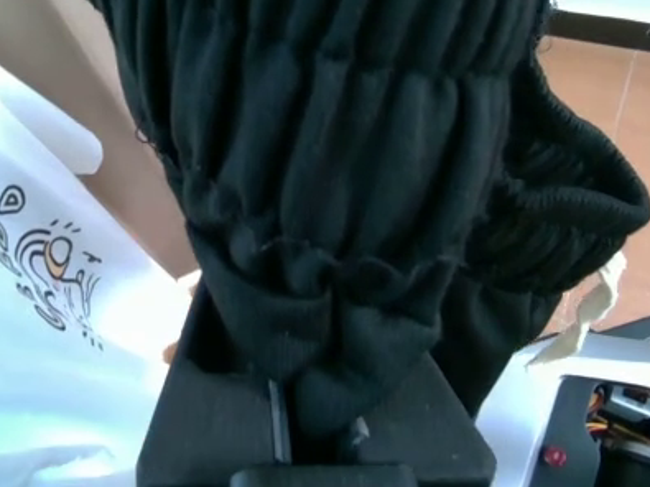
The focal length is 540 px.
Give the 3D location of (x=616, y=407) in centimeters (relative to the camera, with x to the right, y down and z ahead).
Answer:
(50.6, 28.8, 103.5)

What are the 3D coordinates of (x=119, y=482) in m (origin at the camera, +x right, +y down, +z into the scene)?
(-0.177, 0.207, 0.442)

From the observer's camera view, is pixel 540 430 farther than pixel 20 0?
Yes

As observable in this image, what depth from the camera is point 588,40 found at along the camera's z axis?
1587 mm

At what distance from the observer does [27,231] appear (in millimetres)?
524

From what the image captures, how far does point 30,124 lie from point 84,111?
0.598ft

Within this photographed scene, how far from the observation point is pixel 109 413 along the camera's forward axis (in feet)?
1.566

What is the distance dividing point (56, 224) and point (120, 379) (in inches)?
7.50

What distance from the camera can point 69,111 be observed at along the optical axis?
27.65 inches

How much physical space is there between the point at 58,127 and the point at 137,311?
309 mm

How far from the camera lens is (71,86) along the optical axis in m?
0.688

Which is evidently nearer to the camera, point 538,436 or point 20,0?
point 20,0

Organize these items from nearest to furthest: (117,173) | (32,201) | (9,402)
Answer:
(9,402) < (32,201) < (117,173)

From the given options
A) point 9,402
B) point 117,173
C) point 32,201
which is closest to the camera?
point 9,402

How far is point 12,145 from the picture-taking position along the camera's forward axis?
501mm

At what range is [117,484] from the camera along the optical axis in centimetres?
43.8

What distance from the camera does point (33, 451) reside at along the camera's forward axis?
34.9 centimetres

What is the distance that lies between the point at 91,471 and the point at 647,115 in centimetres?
154.7

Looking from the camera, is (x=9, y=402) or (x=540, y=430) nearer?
(x=9, y=402)

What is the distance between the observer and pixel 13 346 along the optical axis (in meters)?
0.377

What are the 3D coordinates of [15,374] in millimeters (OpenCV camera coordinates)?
(-226, 96, 364)

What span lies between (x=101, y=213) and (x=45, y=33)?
23.5 cm

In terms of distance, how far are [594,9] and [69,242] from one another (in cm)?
147.4
